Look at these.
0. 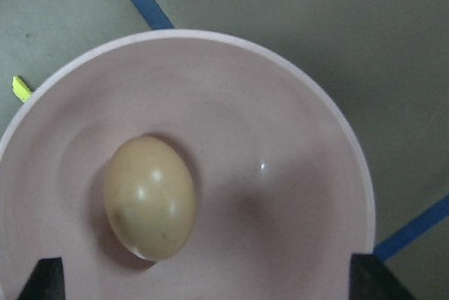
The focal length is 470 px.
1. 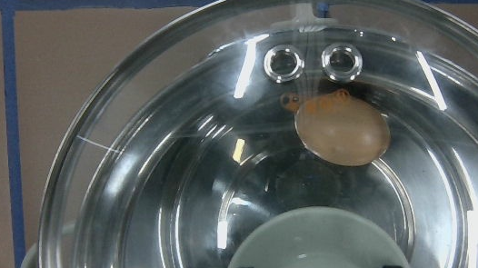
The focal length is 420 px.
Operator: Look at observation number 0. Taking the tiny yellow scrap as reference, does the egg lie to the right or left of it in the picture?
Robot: right
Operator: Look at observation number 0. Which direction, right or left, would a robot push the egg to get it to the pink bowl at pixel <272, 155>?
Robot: right
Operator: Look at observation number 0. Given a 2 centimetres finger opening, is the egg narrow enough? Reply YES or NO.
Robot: NO
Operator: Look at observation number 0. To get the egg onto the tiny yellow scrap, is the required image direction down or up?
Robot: up
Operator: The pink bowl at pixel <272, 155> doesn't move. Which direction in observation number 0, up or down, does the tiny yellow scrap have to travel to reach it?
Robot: down
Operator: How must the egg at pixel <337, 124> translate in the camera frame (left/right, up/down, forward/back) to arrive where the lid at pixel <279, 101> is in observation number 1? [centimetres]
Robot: 3.4 left, 1.3 up, 1.2 back
